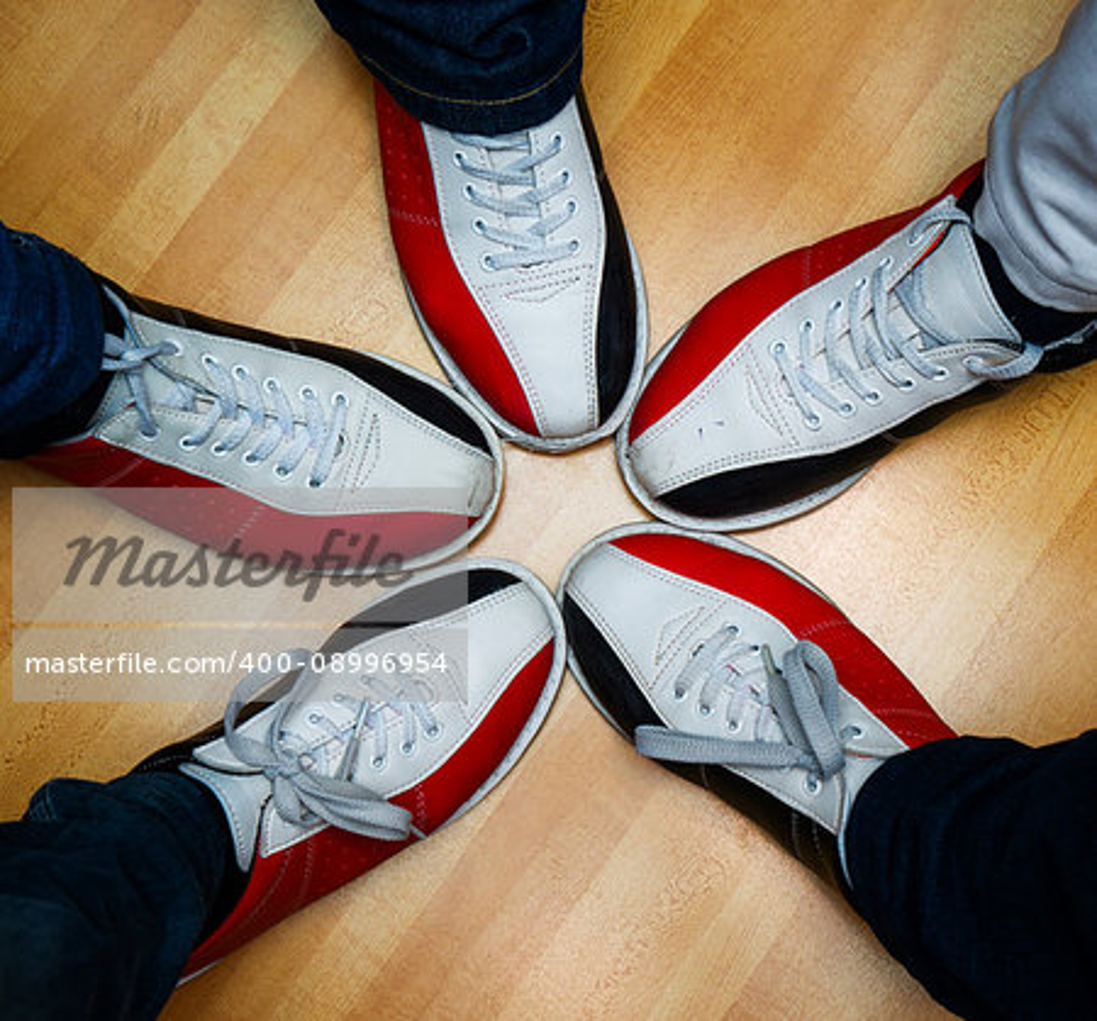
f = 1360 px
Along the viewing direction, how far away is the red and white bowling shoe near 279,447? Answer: 69.6 centimeters
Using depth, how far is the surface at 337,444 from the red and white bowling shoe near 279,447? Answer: 3.0 centimeters
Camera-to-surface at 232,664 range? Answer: 74.3 centimeters
